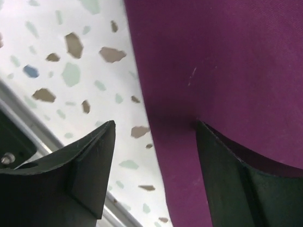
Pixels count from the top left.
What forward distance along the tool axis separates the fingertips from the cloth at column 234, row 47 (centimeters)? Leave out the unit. 3.8
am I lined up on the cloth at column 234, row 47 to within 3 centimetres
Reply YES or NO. NO
